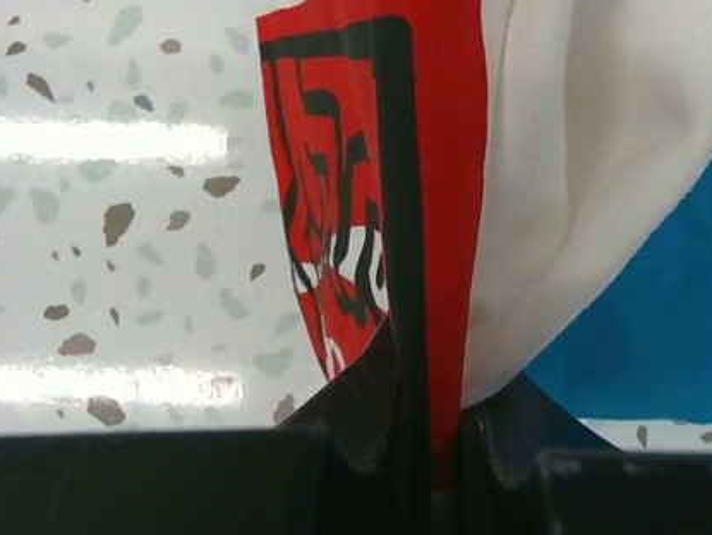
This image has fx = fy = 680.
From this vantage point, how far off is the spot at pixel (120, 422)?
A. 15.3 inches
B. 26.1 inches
A
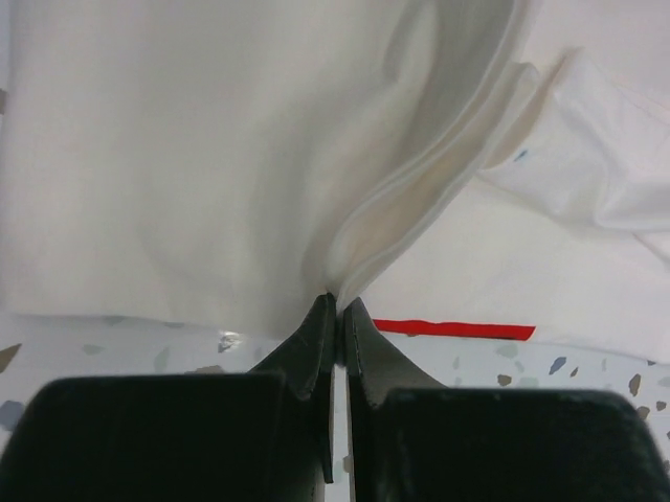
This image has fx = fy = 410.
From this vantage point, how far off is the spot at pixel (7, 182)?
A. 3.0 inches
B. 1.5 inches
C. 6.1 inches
C
